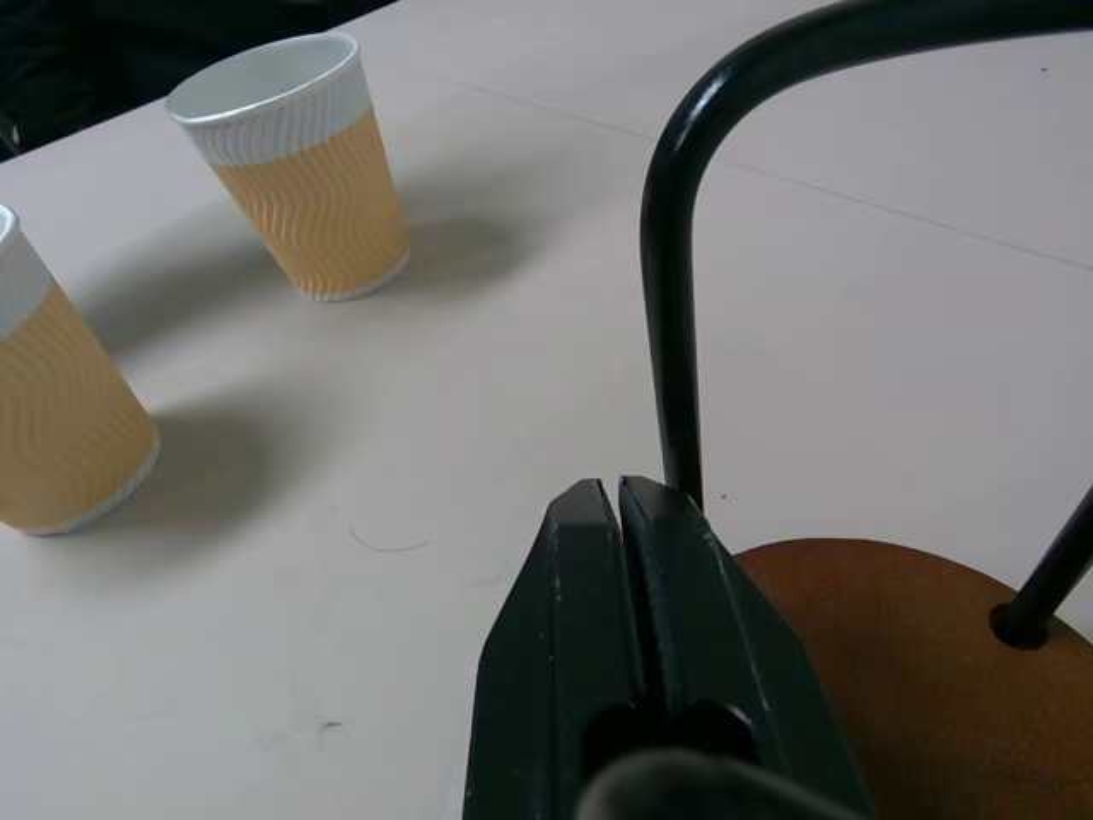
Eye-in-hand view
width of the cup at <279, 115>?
2.5 inches.

